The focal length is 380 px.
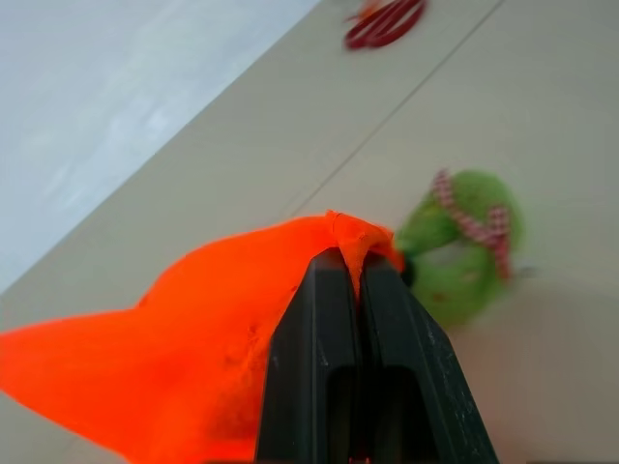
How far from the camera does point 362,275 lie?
7.9 centimetres

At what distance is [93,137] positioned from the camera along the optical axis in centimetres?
57.9

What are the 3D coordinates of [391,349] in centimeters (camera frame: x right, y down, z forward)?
(1.3, 1.9, 6.3)

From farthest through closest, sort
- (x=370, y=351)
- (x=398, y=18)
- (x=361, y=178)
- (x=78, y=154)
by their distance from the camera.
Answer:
(x=78, y=154)
(x=398, y=18)
(x=361, y=178)
(x=370, y=351)

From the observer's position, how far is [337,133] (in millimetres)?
324

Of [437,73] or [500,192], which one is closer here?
[500,192]

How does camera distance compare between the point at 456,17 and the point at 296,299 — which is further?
the point at 456,17

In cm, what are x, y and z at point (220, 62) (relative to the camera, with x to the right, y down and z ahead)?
(-14.3, -27.1, 60.5)

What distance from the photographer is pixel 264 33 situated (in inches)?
24.29

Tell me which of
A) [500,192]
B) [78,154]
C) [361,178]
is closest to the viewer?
[500,192]

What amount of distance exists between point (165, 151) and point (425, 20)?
0.365 metres

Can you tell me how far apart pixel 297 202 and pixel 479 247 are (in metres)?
0.162

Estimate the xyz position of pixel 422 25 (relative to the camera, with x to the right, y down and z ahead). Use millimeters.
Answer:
(110, -204, 374)

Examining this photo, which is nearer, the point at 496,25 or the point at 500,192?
the point at 500,192

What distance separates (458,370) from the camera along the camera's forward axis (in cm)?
6.2

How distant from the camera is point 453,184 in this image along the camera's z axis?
0.170 meters

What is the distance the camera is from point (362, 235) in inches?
3.48

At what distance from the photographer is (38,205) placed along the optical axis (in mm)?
592

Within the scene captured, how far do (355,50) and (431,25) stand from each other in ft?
0.278

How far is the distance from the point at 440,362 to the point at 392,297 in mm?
15

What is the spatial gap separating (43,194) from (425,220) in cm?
62.7

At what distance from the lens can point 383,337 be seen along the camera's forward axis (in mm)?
65

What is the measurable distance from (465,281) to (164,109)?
0.576 meters
